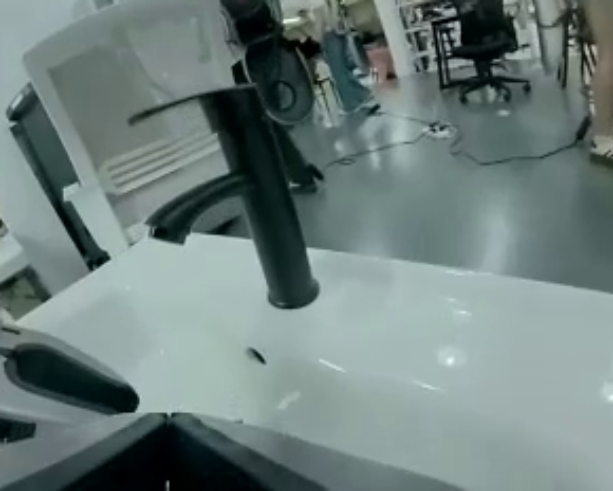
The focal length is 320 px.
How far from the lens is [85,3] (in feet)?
5.87

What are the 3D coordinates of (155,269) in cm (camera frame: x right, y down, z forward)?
(-20.4, 3.4, 40.6)

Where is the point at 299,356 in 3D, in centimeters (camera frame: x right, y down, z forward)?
(-0.2, 8.2, 23.9)

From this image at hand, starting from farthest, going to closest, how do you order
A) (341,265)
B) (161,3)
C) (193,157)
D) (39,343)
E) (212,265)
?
(193,157) → (161,3) → (212,265) → (341,265) → (39,343)

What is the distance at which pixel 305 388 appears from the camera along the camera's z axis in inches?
8.62

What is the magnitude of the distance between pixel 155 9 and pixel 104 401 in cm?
70.9

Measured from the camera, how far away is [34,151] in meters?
1.13

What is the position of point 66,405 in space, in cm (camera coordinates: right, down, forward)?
(-12.8, 9.5, 13.4)

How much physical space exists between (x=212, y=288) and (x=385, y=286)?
0.570 feet

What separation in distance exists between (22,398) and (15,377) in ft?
0.06

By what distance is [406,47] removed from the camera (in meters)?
4.78

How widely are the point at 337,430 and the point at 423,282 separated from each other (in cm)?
13.4

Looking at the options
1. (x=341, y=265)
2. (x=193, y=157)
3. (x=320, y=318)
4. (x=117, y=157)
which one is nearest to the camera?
(x=320, y=318)

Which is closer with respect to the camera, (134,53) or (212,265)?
(212,265)

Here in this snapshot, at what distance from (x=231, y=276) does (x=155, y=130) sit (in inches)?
20.55

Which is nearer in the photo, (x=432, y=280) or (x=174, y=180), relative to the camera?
(x=432, y=280)

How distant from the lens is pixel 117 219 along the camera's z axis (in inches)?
26.12

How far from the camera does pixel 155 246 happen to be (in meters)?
0.47

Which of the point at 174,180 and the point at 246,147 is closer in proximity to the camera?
the point at 246,147

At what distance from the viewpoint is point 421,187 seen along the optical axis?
161.7cm

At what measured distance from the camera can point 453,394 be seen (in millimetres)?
188

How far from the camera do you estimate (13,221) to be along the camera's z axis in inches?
44.88

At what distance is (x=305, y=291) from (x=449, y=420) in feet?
0.47
